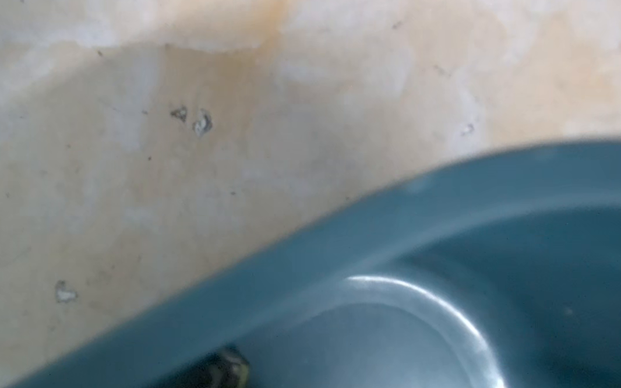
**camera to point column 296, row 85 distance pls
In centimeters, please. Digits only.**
10.4

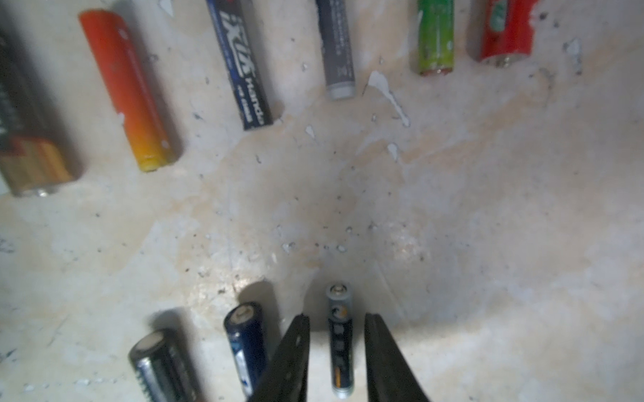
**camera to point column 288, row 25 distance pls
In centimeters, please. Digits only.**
7.5

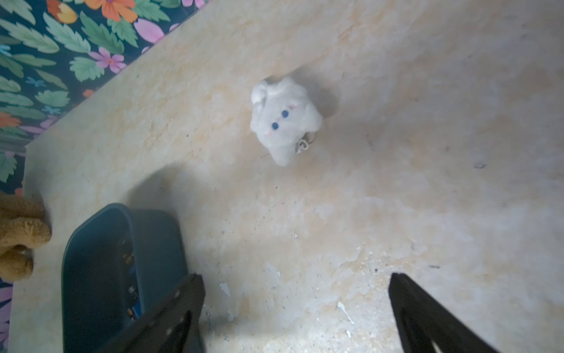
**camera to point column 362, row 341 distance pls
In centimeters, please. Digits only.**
17.9

